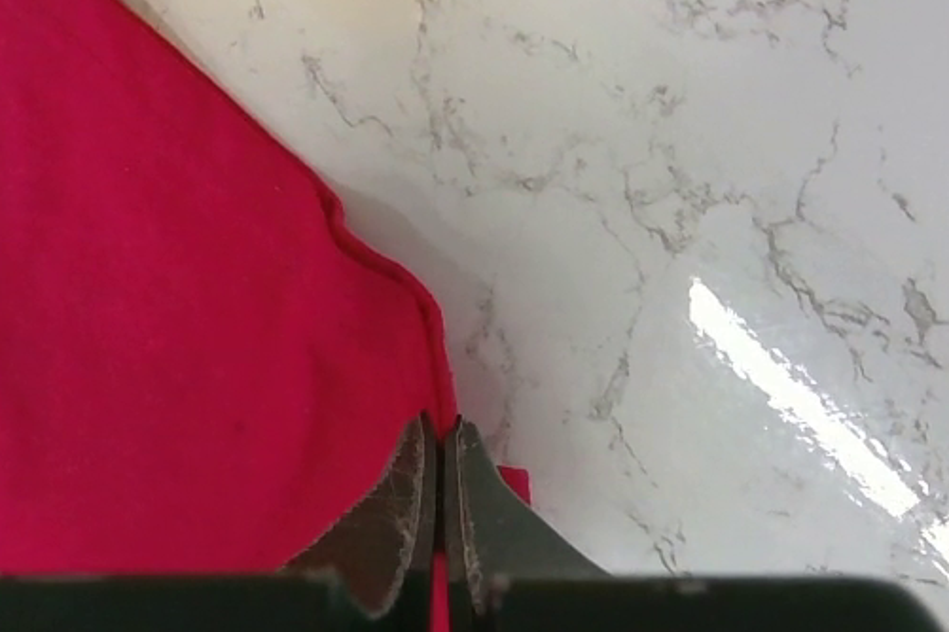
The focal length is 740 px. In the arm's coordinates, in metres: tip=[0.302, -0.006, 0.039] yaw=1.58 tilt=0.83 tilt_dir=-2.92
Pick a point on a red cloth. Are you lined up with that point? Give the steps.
Red cloth: pixel (135, 360)
Spot straight below the gripper: (471, 415)
Offset right in the image ~ -0.086 m
Offset up in the image ~ 0.013 m
Image right, in the arm's axes = (cos(yaw), sin(yaw)) = (cos(1.58), sin(1.58)) = (-0.009, 1.000)
Image up, in the arm's axes = (-sin(yaw), cos(yaw)) = (-1.000, -0.009)
Move = offset right * image right + offset up * image up = -0.086 * (-0.009, 1.000) + 0.013 * (-1.000, -0.009) = (-0.012, -0.086) m
Goal = tip + move = (0.302, -0.006) + (-0.012, -0.086) = (0.290, -0.092) m
Length of the move = sqrt((-0.012)**2 + (-0.086)**2) = 0.087 m
Lined up (within 0.02 m)? 0.087 >= 0.02, so no
